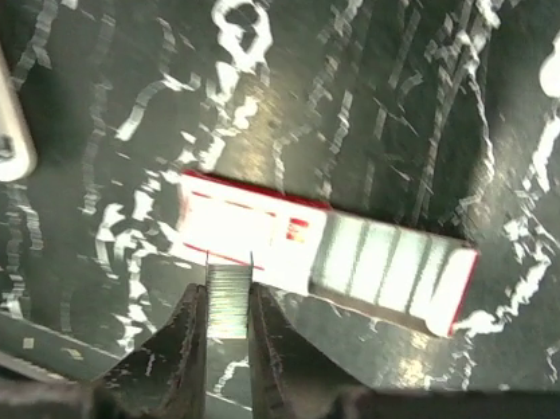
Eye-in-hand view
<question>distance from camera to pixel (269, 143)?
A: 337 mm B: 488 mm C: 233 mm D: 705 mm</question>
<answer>C</answer>
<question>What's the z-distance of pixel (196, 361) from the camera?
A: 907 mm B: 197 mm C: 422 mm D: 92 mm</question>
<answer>D</answer>
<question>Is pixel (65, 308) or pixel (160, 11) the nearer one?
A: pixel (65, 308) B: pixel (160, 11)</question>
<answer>B</answer>
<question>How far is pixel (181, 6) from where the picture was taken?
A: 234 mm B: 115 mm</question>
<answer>A</answer>
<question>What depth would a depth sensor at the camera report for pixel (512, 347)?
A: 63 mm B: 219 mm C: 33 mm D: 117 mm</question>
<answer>B</answer>
